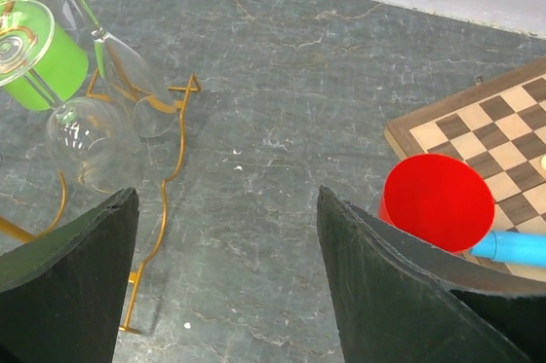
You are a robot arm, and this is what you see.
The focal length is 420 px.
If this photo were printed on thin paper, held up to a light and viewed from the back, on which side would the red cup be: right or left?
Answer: left
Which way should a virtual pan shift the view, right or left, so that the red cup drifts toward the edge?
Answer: left
